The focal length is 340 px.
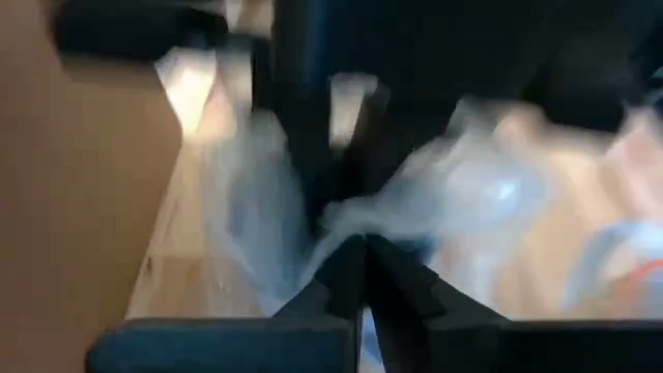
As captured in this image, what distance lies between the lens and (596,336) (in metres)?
0.035

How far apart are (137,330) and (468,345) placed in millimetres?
39

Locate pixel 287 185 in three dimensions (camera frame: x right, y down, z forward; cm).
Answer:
(-2.0, -0.2, 14.1)

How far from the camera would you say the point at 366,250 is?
0.093 metres

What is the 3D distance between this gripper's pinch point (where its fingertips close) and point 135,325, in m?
0.081

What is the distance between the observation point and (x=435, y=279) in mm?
73

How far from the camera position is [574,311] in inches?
8.77

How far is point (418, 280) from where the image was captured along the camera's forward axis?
0.238ft

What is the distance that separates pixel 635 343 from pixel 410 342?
0.118 feet

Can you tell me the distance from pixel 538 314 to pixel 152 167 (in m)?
0.279

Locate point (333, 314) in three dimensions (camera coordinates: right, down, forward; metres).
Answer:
(0.000, 0.022, 0.059)

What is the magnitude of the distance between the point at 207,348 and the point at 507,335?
0.032 metres

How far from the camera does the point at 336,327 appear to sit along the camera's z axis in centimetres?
3.4

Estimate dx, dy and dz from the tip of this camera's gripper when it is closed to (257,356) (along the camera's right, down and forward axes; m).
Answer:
(-0.018, -0.001, -0.074)

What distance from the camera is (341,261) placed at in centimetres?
8.2

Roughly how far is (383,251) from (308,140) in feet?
0.225

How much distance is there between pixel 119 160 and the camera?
0.669 ft

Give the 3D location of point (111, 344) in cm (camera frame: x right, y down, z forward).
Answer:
(-2.4, 1.6, 3.5)

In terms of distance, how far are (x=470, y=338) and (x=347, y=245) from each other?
0.180 ft

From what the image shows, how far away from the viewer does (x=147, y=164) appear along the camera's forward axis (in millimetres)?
227
